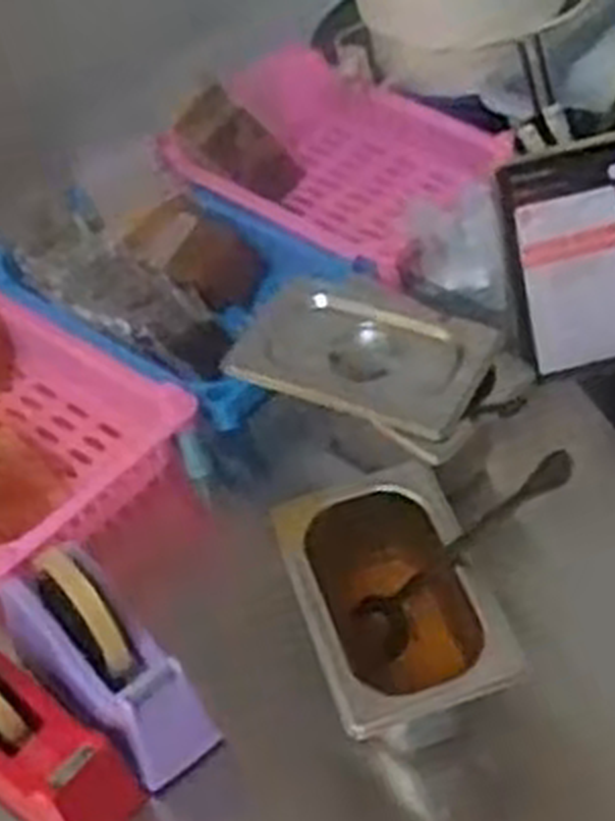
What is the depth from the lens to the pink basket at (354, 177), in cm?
112.0
